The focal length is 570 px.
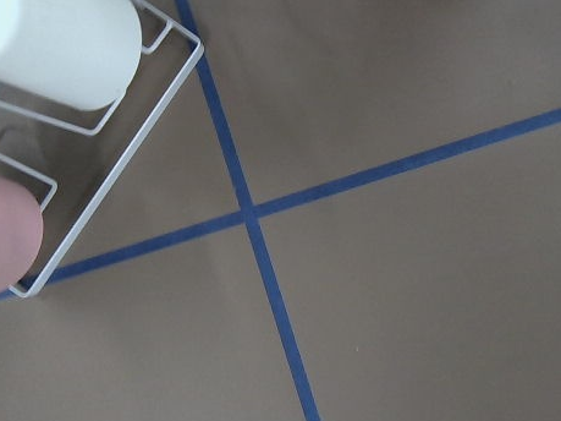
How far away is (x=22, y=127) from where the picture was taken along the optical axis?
1.416 feet

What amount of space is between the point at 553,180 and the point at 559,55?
3.52 inches

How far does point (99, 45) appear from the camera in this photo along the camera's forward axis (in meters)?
0.311

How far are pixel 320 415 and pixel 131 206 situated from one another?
20.7 cm

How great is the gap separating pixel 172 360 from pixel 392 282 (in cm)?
17.1

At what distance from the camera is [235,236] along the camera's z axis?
0.418 m

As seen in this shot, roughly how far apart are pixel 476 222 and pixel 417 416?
145 millimetres

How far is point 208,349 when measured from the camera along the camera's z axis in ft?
1.366

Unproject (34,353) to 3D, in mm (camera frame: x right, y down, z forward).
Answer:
(-184, 107, 425)

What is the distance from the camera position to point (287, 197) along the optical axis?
41.7 centimetres

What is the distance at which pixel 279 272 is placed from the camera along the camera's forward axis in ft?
1.362

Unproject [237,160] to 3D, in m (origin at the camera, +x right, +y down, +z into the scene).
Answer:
(-0.032, -0.037, 0.420)

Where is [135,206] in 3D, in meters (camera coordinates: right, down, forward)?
(-0.108, -0.003, 0.424)

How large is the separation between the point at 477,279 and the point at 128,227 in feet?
0.842

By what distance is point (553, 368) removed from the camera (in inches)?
15.69

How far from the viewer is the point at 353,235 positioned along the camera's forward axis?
1.353 ft

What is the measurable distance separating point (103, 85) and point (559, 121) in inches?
12.21

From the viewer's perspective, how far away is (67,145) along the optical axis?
42.9 centimetres
